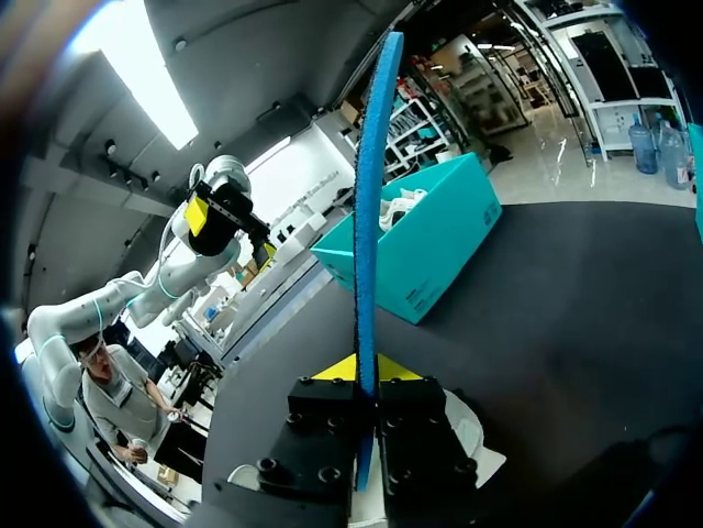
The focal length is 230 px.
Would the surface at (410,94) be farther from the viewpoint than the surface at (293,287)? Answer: yes
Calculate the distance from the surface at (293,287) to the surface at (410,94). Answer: 2.90 m
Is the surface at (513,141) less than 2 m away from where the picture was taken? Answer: no
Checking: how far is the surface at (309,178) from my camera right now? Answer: 4.36 m
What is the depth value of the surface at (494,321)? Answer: 0.25 m
